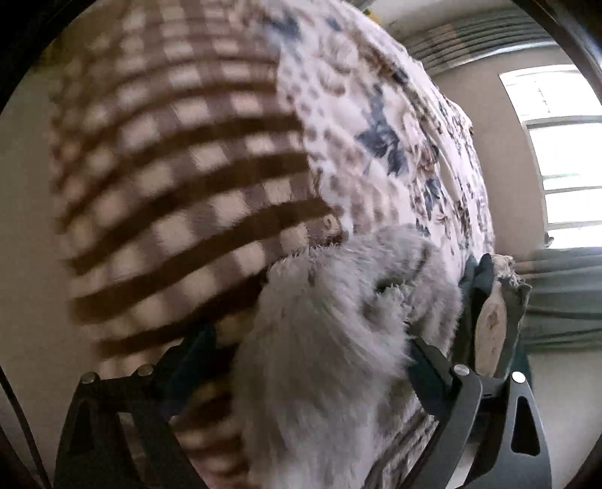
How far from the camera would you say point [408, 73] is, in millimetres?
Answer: 330 mm.
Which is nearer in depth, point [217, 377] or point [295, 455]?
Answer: Point [295, 455], by the look of it.
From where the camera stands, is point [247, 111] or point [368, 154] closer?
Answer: Point [247, 111] is the nearer one.
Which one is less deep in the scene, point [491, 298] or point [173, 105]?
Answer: Point [173, 105], I think.
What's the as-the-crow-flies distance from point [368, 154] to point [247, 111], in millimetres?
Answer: Approximately 114 mm.
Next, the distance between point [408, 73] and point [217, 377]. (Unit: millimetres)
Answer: I'd say 568 mm.
